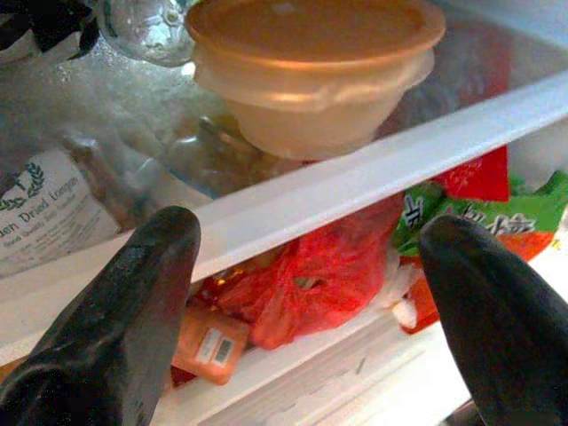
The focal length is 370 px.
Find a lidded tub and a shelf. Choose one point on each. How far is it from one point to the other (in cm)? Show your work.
Lidded tub: pixel (315, 71), depth ≈ 14.3 cm
Shelf: pixel (382, 173), depth ≈ 19.5 cm
Difference across the image ≈ 5.3 cm
Depth difference = 19.5 − 14.3 = 5.2 cm
Total distance = √(difference across the image² + depth difference²) = √(5.3² + 5.2²) = 7.4 cm
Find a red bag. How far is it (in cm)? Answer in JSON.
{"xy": [302, 276], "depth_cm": 31.2}
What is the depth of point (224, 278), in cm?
32.6
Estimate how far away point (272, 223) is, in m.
0.173
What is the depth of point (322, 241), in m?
0.303
